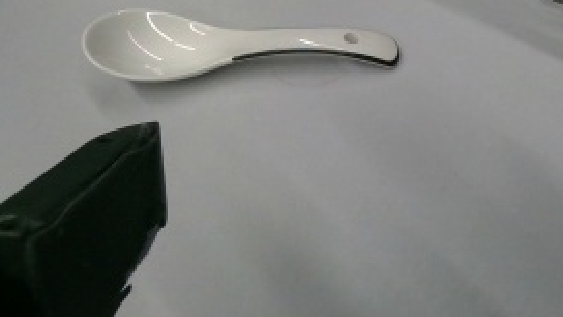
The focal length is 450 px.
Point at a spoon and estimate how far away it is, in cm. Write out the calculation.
Location: (145, 46)
Edge pixels: (83, 46), (396, 46)
Apparent size = 396 − 83 = 313 px
True size ≈ 13.2 cm
Depth = focal length × true size ÷ apparent size = 450 × 13.2 ÷ 313 = 19.0 cm
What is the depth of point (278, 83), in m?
0.19
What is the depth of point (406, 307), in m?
0.12
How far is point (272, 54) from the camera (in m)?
0.19
